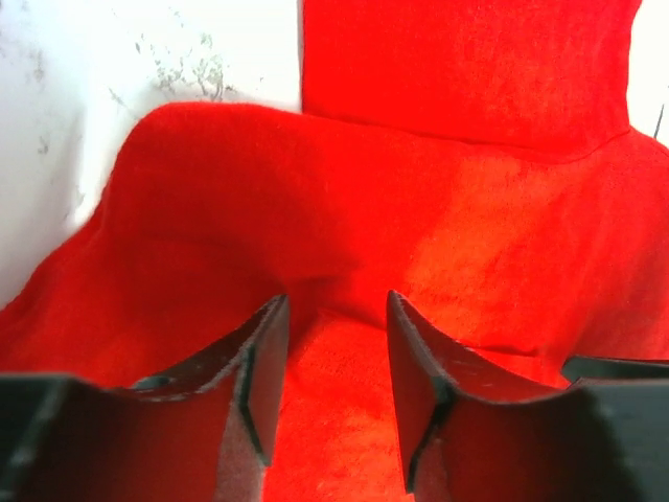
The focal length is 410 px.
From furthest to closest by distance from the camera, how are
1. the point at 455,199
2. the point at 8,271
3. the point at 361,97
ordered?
the point at 455,199 > the point at 361,97 > the point at 8,271

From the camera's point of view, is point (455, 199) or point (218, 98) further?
point (455, 199)

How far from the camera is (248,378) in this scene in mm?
79

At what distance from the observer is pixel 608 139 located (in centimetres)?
21.5

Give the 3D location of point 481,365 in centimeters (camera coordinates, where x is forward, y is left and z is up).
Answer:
(8.3, -2.9, -2.3)

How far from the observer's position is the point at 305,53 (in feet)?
0.45

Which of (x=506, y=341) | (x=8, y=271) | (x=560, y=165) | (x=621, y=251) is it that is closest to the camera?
(x=8, y=271)

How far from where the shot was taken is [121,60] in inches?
4.44

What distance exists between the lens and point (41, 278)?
0.11 metres

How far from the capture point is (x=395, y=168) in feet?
0.49

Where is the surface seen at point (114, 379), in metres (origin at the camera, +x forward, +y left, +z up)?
(0.127, 0.071, -0.040)

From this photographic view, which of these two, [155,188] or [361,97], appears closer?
[155,188]

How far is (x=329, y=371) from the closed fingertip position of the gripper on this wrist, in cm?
3.0

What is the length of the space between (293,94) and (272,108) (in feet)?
0.06

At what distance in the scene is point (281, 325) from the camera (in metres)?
0.12

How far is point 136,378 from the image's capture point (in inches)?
5.14

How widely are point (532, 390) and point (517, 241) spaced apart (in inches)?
5.86

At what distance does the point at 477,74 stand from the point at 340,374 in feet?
0.44

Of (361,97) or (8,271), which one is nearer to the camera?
(8,271)

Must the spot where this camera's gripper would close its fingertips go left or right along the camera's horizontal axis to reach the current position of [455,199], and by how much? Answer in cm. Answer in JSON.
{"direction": "right", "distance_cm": 4.9}

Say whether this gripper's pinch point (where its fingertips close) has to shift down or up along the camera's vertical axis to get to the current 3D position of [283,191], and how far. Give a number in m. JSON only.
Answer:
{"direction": "up", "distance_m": 0.038}

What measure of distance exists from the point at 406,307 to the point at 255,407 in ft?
0.19

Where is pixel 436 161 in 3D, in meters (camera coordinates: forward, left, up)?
(0.157, -0.037, 0.035)

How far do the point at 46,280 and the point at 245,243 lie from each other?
0.06 meters

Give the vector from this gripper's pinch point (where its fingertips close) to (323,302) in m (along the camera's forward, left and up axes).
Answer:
(0.005, 0.005, 0.000)

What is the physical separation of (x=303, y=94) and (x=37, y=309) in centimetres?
10.3

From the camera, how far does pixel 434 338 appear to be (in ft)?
0.33
